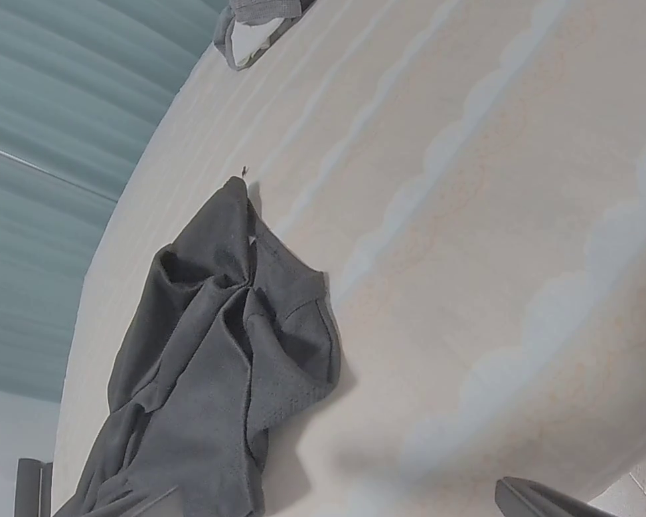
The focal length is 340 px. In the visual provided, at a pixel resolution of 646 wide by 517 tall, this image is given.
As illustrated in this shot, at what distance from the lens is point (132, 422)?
0.802ft

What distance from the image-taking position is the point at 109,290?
64.6cm

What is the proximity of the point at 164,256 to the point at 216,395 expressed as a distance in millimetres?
125

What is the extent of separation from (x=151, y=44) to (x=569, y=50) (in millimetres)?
1696

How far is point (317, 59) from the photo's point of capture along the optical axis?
28.7 centimetres

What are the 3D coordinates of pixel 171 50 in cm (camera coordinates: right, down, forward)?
(-65.7, -93.3, 136.5)

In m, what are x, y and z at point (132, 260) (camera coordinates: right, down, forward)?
(-0.321, -0.004, 0.544)

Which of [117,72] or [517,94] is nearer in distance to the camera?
[517,94]

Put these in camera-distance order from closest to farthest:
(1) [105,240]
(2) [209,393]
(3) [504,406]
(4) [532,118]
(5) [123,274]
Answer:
(3) [504,406], (4) [532,118], (2) [209,393], (5) [123,274], (1) [105,240]

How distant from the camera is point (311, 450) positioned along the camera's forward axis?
0.127m

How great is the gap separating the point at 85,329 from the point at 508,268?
98.9 centimetres

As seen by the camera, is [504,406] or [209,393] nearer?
[504,406]

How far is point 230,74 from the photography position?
1.761ft

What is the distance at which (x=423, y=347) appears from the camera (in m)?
0.112

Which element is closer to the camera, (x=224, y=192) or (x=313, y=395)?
(x=313, y=395)

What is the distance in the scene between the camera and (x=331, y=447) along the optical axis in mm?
121

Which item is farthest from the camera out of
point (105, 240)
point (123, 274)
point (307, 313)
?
point (105, 240)

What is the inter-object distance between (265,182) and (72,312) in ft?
6.927

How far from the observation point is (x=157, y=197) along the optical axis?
571 millimetres

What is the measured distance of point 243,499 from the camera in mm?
113

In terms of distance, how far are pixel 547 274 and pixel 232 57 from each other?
53.4 cm

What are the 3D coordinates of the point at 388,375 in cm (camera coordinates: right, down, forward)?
(2.4, 4.1, 11.8)

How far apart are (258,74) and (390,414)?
1.368ft
